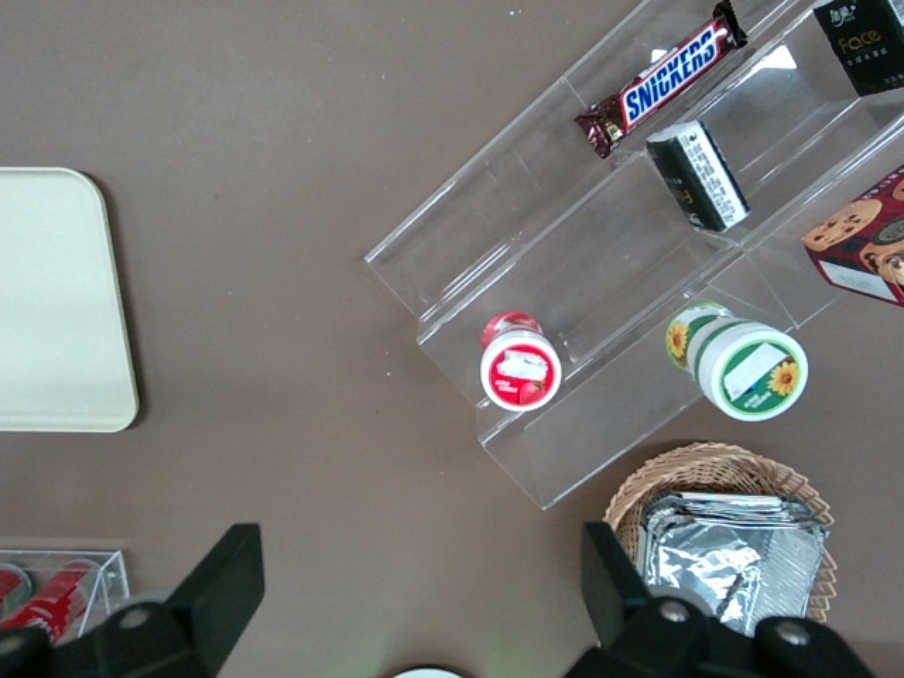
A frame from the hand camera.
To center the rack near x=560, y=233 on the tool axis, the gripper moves 9.0 centimetres right and 10.1 centimetres up.
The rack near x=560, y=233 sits 32.9 centimetres from the gripper's fingertips.
